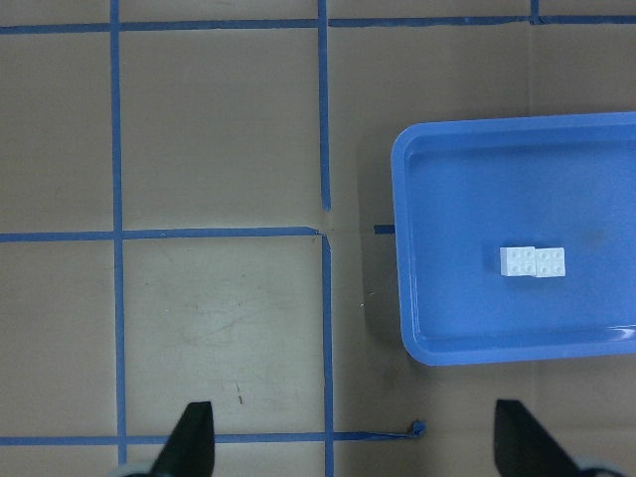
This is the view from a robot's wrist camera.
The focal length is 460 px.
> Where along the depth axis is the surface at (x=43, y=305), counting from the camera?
Roughly 53.3 centimetres
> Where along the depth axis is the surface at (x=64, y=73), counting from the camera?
Roughly 53.3 centimetres
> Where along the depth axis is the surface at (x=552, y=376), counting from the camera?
Roughly 53.5 centimetres
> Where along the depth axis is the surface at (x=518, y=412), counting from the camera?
Roughly 13.4 centimetres
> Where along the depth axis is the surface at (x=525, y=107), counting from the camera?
Roughly 53.5 centimetres
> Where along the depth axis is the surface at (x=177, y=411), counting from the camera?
Roughly 53.4 centimetres
